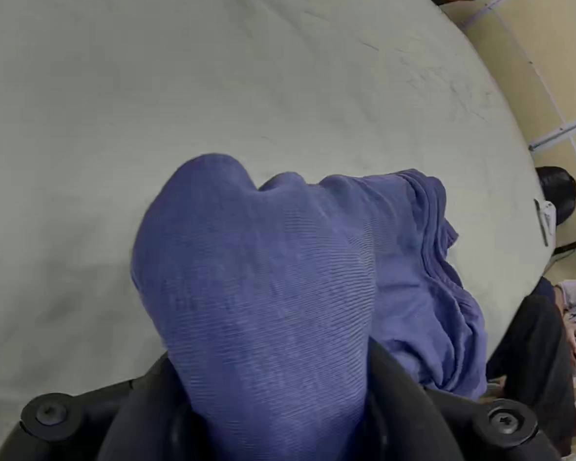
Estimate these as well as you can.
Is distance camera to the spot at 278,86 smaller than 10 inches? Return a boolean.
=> true
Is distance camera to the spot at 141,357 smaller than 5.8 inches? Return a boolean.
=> true
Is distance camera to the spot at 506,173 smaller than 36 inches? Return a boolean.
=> true
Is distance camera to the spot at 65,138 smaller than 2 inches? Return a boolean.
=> false
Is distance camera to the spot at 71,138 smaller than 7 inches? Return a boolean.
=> true
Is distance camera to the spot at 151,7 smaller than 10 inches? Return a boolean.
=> true
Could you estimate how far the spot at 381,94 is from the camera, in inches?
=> In this image, the depth of the spot at 381,94 is roughly 10.7 inches.
